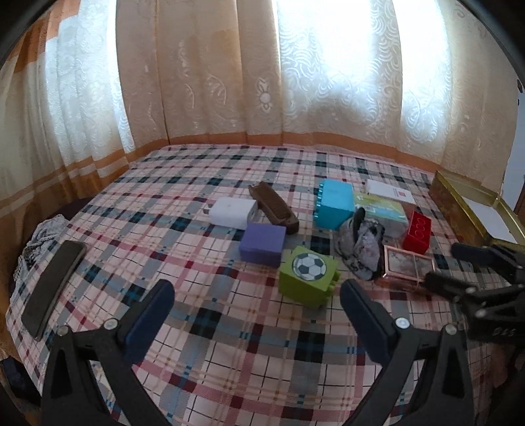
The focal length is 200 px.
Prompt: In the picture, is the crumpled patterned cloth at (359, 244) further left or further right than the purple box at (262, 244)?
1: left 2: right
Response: 2

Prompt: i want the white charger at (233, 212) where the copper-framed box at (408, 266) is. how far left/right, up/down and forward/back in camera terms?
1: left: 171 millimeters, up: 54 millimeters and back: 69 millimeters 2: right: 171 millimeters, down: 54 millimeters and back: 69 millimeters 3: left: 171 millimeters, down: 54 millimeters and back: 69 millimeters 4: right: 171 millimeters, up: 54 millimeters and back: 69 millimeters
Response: 2

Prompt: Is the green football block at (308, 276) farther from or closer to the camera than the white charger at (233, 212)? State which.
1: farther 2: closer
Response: 2

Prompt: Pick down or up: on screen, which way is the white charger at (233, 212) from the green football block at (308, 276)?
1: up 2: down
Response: 1

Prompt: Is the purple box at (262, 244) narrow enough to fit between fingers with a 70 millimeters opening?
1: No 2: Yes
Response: 2

